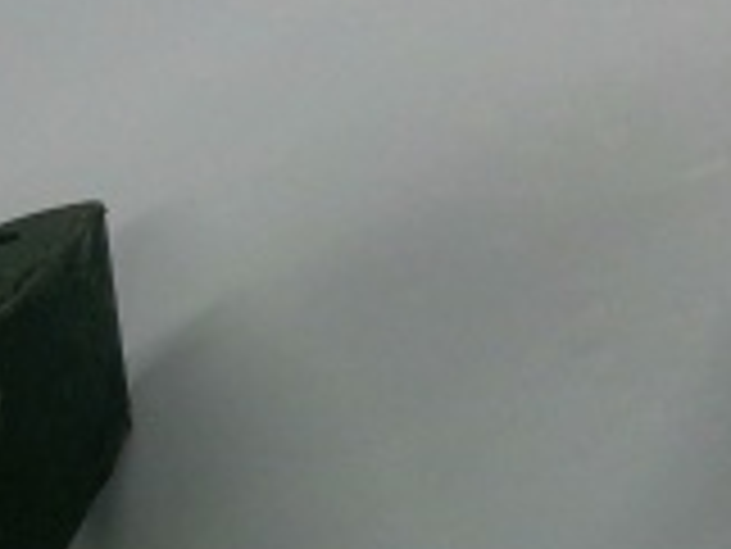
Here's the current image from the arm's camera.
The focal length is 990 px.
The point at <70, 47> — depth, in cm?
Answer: 13.0 cm
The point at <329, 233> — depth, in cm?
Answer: 11.8 cm
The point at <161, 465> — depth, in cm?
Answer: 11.1 cm
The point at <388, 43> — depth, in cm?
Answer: 12.6 cm
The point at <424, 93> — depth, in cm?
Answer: 12.3 cm
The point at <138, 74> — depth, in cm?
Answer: 12.8 cm
